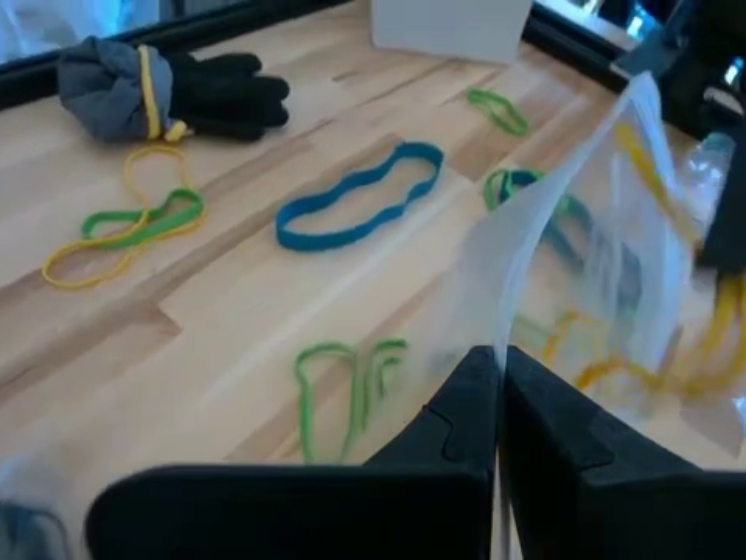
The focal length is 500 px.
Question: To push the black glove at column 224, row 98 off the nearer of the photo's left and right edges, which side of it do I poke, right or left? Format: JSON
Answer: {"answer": "right"}

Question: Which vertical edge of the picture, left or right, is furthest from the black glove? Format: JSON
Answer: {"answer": "right"}

